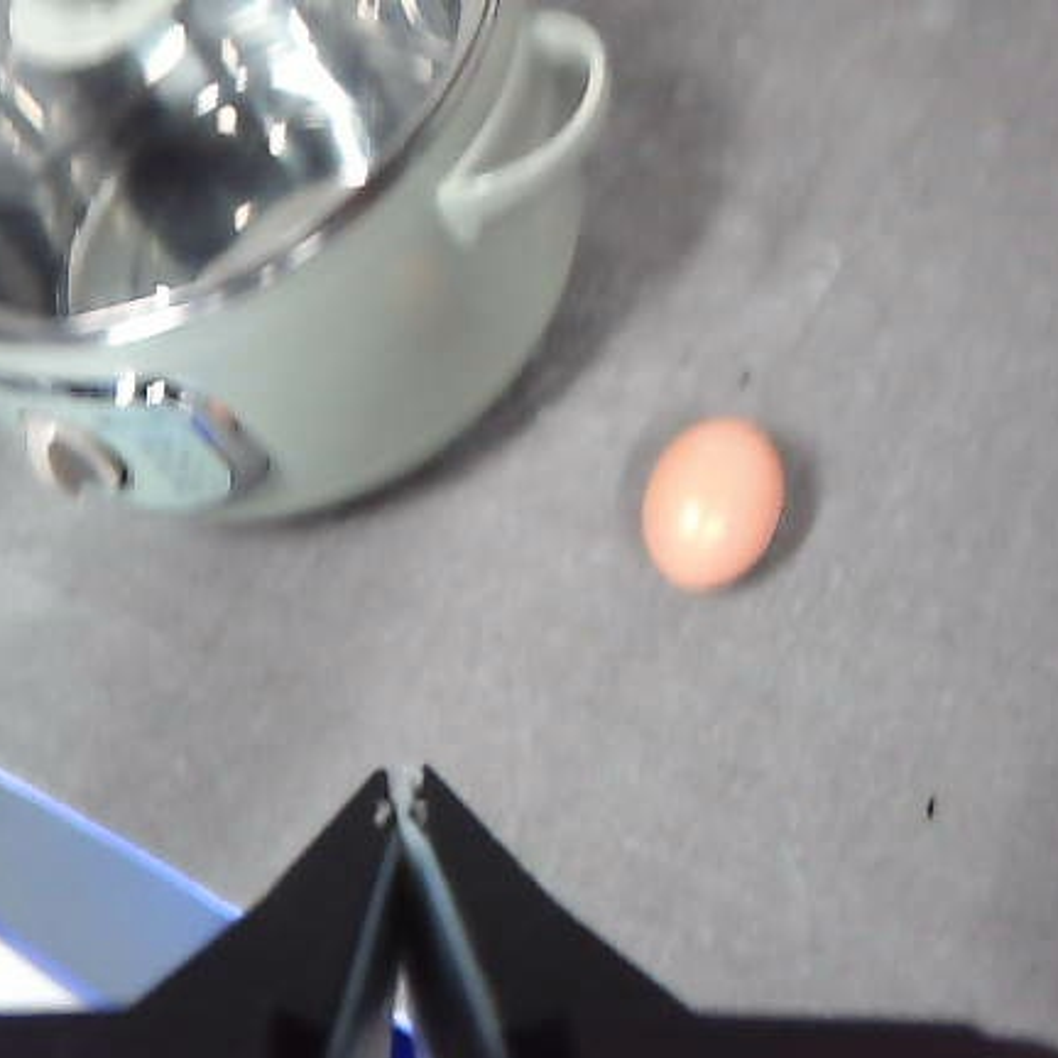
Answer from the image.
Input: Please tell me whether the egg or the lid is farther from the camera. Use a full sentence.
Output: Out of the egg and the lid, the one further from the camera is the lid.
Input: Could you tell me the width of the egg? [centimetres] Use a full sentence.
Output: In reality, the egg is 4.2 cm wide.
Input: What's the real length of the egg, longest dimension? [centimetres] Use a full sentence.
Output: Based on the photo, the length of the egg is estimated at 6.0 cm.
